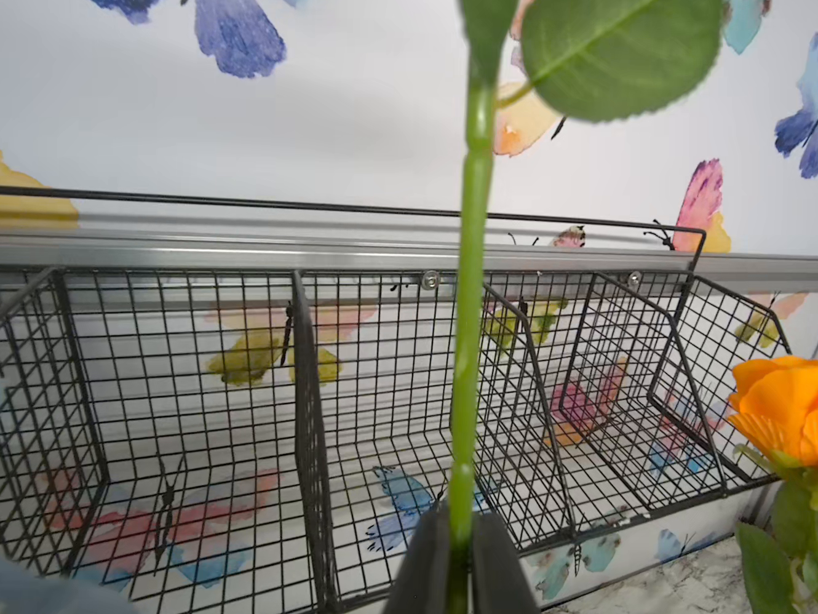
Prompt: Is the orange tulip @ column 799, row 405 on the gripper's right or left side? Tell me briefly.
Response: Confirmed: right.

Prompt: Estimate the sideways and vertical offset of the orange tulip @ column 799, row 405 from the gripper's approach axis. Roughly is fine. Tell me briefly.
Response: Move the gripper 18 cm right and 6 cm down.

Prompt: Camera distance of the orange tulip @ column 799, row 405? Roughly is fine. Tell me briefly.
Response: It's 22 cm away.

